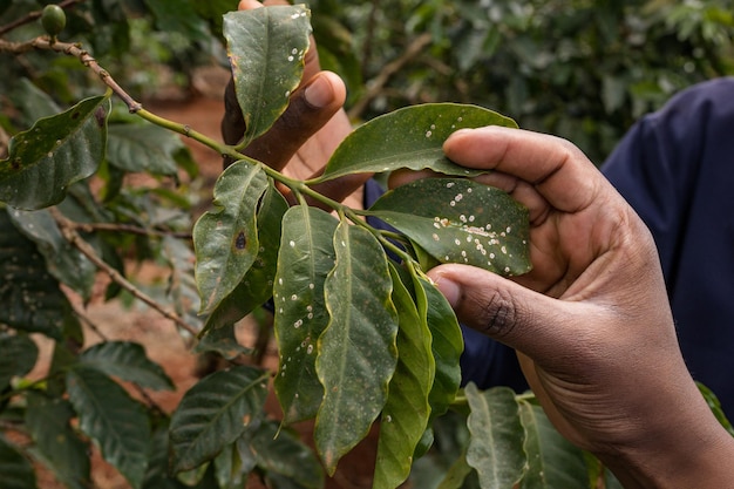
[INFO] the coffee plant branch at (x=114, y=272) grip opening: 5 millimetres
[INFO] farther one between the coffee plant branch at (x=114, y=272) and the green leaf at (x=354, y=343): the coffee plant branch
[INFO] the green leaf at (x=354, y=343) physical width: 33 millimetres
